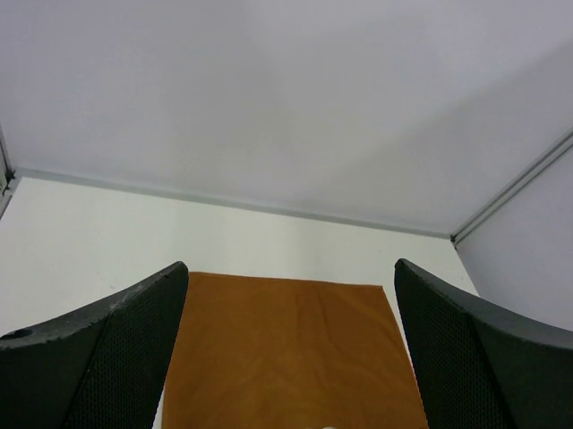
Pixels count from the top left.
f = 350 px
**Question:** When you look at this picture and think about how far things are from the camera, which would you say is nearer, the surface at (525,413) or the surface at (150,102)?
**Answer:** The surface at (525,413).

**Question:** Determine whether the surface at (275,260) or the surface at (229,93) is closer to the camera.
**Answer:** The surface at (229,93).

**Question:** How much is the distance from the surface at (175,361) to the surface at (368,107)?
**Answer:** 58.2 cm.

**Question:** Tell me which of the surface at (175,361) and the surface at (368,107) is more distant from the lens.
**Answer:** The surface at (368,107).

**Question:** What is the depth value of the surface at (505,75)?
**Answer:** 69.6 cm.

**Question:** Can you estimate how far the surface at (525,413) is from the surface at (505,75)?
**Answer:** 80.3 cm.

